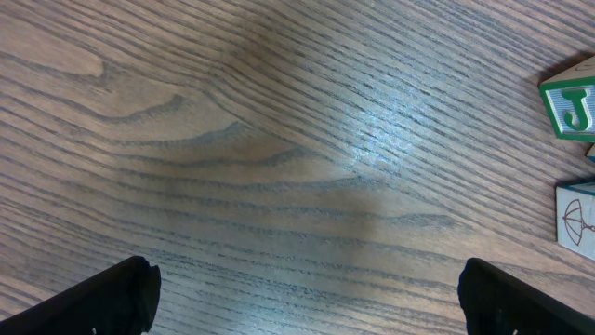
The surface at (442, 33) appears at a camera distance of 14 centimeters.
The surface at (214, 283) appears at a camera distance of 16 centimeters.
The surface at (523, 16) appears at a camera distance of 14 centimeters.
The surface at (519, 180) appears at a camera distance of 15 centimeters.
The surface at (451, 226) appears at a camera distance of 15 centimeters.
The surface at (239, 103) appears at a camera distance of 14 centimeters.
